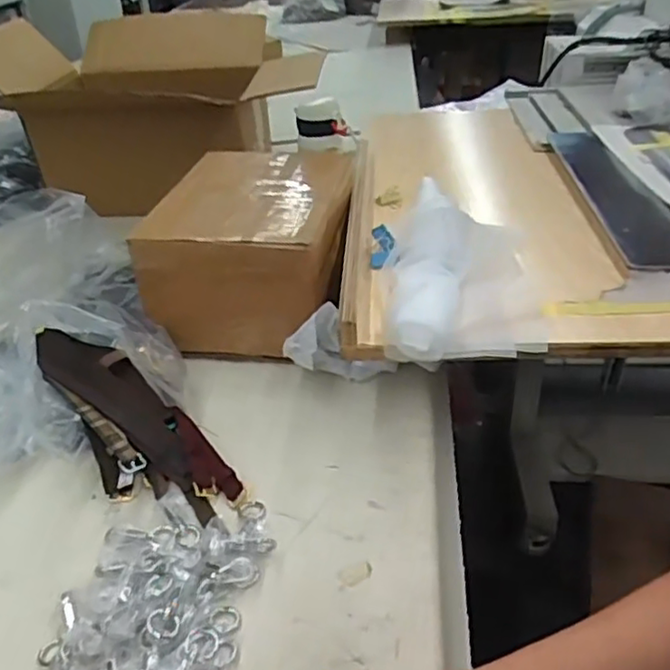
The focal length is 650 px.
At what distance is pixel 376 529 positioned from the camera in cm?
53.9

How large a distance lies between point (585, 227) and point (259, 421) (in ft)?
1.497

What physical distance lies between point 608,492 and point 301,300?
1034 mm

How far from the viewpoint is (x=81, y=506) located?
1.895 ft

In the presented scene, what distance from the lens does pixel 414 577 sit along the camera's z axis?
0.498m

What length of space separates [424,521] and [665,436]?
1286 mm

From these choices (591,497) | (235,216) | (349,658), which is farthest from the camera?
(591,497)

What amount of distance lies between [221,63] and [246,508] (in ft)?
3.158

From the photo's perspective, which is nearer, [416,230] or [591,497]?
[416,230]

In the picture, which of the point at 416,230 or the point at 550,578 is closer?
the point at 416,230

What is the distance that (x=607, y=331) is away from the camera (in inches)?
23.59

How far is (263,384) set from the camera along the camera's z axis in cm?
71.5

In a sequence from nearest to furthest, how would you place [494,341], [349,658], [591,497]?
[349,658] < [494,341] < [591,497]

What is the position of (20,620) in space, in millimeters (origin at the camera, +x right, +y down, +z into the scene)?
(-240, 218, 495)

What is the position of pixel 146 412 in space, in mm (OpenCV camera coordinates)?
(-186, 76, 640)

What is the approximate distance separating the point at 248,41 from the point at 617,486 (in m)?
1.193

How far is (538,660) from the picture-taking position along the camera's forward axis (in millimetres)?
358

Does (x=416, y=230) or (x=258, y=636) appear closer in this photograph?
(x=258, y=636)

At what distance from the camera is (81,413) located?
63.6 centimetres

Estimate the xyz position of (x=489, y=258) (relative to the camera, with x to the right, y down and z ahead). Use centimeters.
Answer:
(16.4, -8.1, 69.0)

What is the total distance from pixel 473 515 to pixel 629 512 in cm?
32.8

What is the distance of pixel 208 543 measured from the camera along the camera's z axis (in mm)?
506

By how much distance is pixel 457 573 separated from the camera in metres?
0.590
